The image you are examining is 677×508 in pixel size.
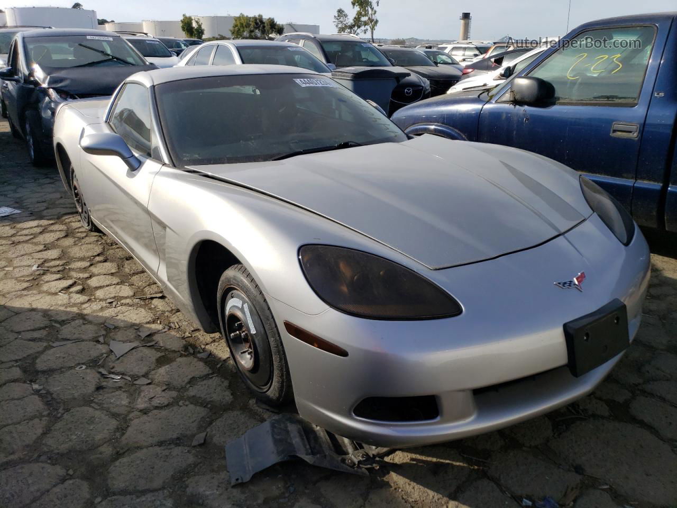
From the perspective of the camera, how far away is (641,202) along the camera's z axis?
11.3ft

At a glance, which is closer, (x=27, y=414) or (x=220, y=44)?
(x=27, y=414)

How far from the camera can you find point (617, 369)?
2.59 metres

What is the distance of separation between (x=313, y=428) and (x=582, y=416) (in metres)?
1.09

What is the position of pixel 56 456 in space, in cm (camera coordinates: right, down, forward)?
(-108, 77, 213)

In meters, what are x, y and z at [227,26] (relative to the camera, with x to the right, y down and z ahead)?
(-13.61, -27.97, 68.69)

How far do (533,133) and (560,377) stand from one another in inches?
96.2

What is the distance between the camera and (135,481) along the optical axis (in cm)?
201

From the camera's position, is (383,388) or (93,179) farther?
(93,179)

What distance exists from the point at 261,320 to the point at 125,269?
219cm

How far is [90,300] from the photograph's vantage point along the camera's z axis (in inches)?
135

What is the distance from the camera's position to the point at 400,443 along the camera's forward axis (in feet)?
5.80

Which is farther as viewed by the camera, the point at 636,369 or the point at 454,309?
the point at 636,369

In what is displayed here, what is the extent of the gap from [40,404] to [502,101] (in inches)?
138

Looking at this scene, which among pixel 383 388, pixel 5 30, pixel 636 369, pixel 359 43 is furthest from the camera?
pixel 5 30

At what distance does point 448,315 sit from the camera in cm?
174

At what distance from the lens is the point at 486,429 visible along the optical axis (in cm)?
177

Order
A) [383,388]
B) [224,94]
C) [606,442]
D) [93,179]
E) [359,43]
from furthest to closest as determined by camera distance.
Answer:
1. [359,43]
2. [93,179]
3. [224,94]
4. [606,442]
5. [383,388]

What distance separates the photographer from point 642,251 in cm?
230

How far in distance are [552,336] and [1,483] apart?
1972 millimetres

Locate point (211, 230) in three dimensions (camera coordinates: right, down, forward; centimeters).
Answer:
(-51, -9, 224)

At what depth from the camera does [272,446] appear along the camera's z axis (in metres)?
2.04

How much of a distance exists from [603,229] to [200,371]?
1910 mm
